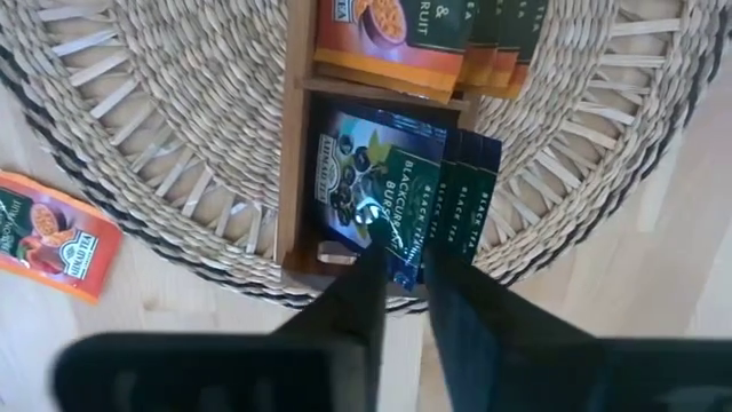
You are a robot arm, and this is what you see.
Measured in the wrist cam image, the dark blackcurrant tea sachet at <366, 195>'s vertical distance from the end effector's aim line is 0.5 centimeters up.
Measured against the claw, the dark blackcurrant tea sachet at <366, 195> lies left.
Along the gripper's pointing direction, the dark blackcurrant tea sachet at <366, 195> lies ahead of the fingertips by 5.3 centimeters.
